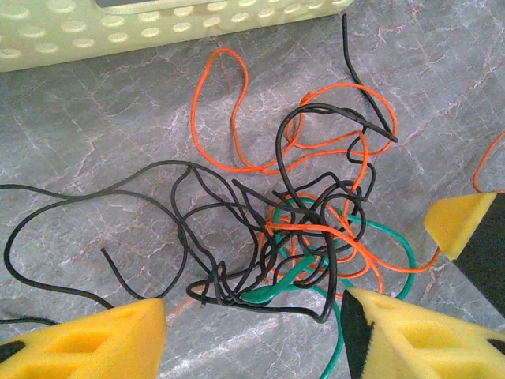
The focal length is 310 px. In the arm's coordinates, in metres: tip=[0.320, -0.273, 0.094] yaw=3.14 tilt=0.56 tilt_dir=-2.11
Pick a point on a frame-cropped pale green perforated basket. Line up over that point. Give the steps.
Frame-cropped pale green perforated basket: pixel (43, 31)
Where the gripper would land: (210, 257)
Error right in the image: about -0.069 m
Error up in the image: about 0.097 m
Image right, in the arm's axes = (cos(yaw), sin(yaw)) = (cos(3.14), sin(3.14)) = (-1.000, 0.002)
Image up, in the arm's axes = (-sin(yaw), cos(yaw)) = (-0.002, -1.000)
Move = error right * image right + error up * image up = -0.069 * (-1.000, 0.002) + 0.097 * (-0.002, -1.000) = (0.069, -0.097) m
New position = tip + move = (0.320, -0.273) + (0.069, -0.097) = (0.389, -0.370) m
Distance to move = sqrt(0.069^2 + (-0.097)^2) = 0.119 m
Lined up before moving (within 0.02 m)? 0.119 >= 0.02, so no
